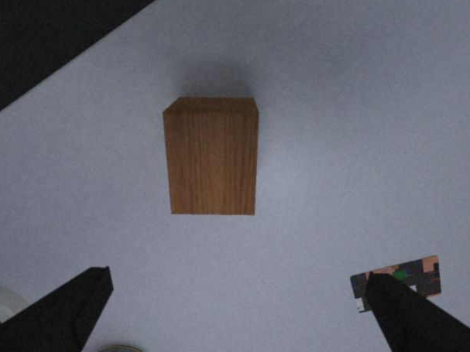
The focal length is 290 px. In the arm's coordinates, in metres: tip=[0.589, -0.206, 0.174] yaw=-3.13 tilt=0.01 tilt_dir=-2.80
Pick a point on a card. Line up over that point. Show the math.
Card: pixel (407, 272)
Spot straight below the gripper: (237, 178)
Gap right in the picture: about 0.173 m
Gap up in the picture: about -0.130 m
Picture right, in the arm's axes = (cos(yaw), sin(yaw)) = (cos(-3.13), sin(-3.13)) = (-1.000, -0.012)
Picture up, in the arm's axes = (-sin(yaw), cos(yaw)) = (0.012, -1.000)
Move = gap right * picture right + gap up * picture up = 0.173 * (-1.000, -0.012) + (-0.130) * (0.012, -1.000) = (-0.175, 0.128) m
Goal = tip + move = (0.589, -0.206) + (-0.175, 0.128) = (0.414, -0.078) m
Distance to move = sqrt((-0.175)^2 + 0.128^2) = 0.217 m
Lined up before moving (within 0.02 m)? 0.217 >= 0.02, so no
